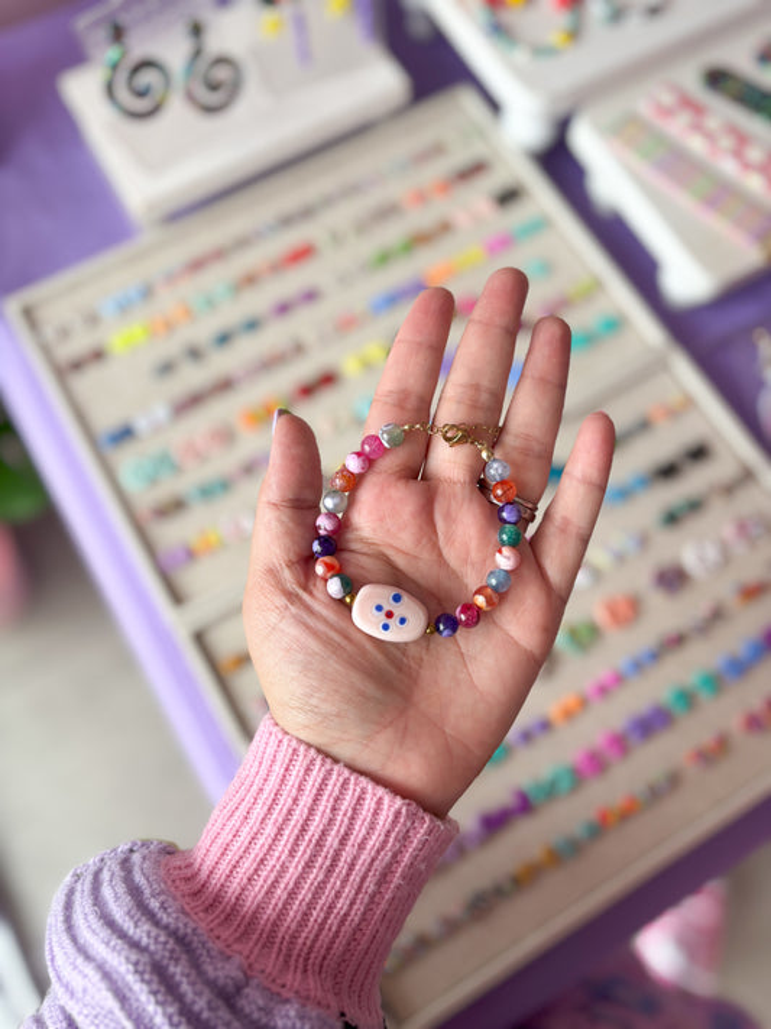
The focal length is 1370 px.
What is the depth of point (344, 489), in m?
0.45
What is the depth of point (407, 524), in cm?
44.3
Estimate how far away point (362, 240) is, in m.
0.58
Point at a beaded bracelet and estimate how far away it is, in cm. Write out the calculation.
Location: (397, 601)
Edges: (353, 621), (498, 430)
Apparent size = sqrt((498 - 353)^2 + (621 - 430)^2) = 240 px
Actual size: about 7.6 cm
Distance from the camera = focal length * actual size / apparent size = 1370 * 7.6 / 240 = 43.4 cm
